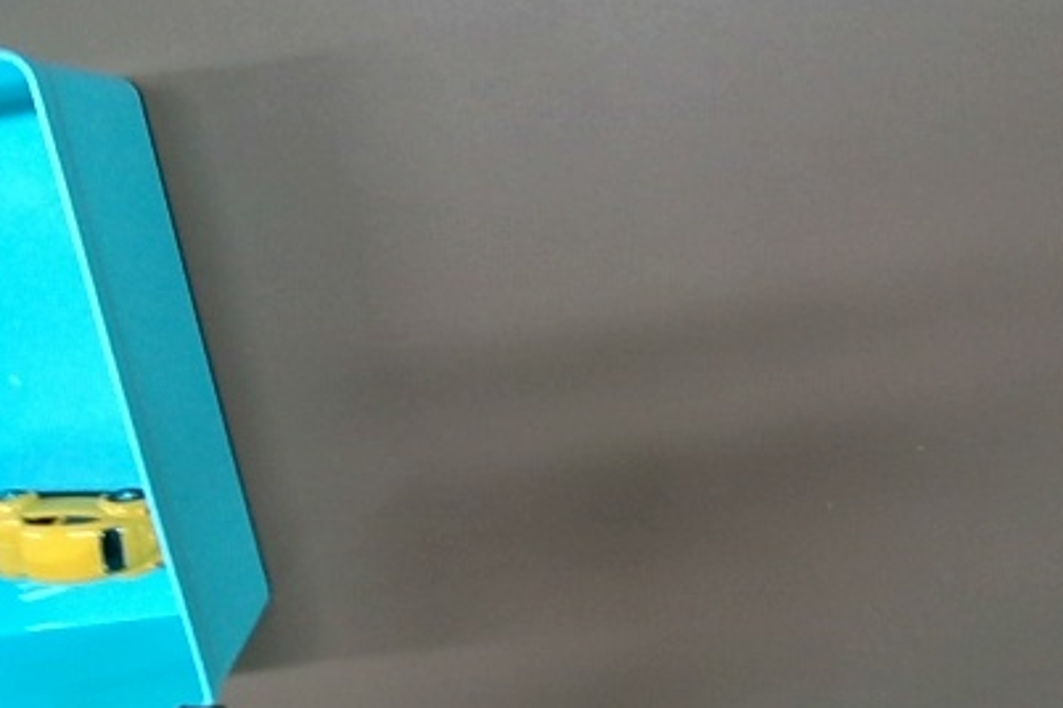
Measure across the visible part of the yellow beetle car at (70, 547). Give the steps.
Real size ≈ 4.9 cm
Edges: (70, 492), (70, 582)
Size in pixels = 582 − 492 = 90 px
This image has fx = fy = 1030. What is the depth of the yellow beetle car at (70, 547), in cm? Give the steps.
Depth = focal length × real size ÷ size in pixels = 1030 × 4.9 ÷ 90 = 56.1 cm
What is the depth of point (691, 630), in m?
0.578
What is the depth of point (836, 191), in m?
0.512
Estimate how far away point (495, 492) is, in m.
0.564
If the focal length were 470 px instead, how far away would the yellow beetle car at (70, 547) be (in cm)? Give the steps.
Depth = focal length × real size ÷ size in pixels = 470 × 4.9 ÷ 90 = 25.6 cm
